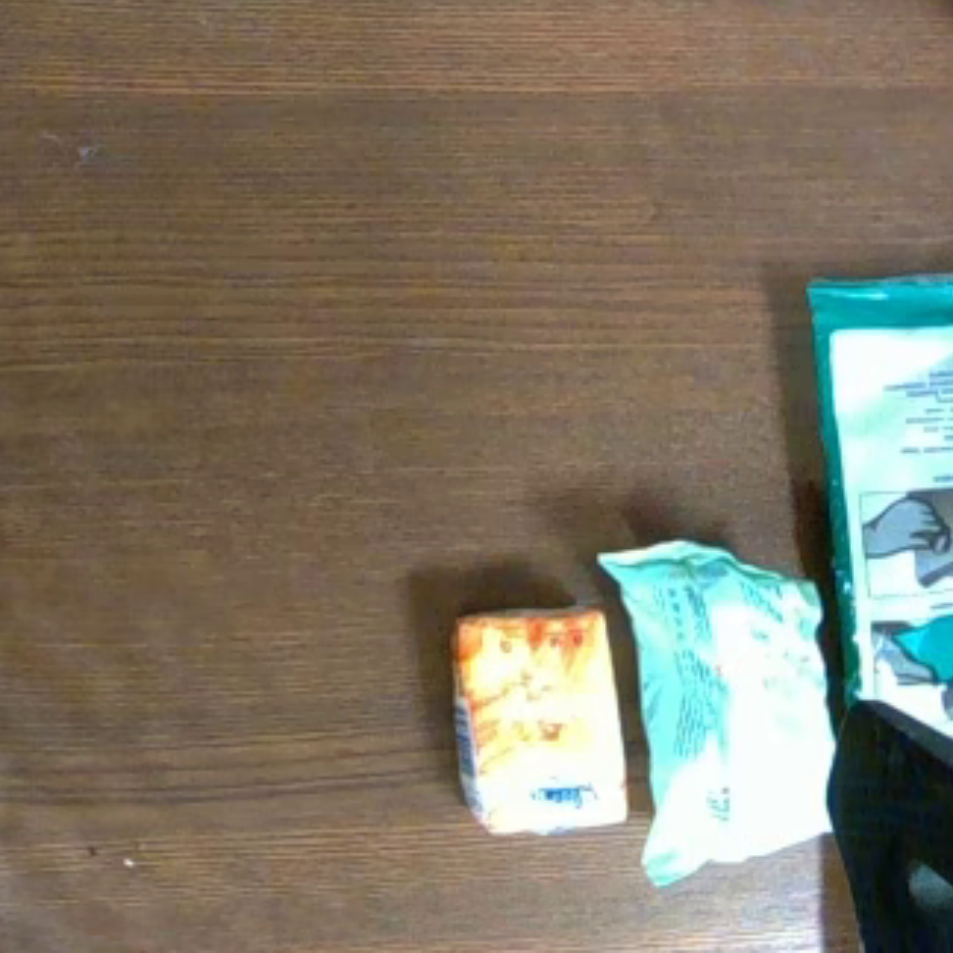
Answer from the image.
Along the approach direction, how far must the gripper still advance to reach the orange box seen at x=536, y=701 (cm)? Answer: 18.8
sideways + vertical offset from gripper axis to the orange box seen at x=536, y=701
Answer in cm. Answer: 6.0 right; 16.2 down
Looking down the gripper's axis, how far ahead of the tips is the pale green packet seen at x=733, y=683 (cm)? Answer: 17.9
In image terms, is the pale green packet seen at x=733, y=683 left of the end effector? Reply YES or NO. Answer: NO.
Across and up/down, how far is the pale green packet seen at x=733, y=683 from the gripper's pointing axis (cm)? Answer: 12.3 right; 14.7 down
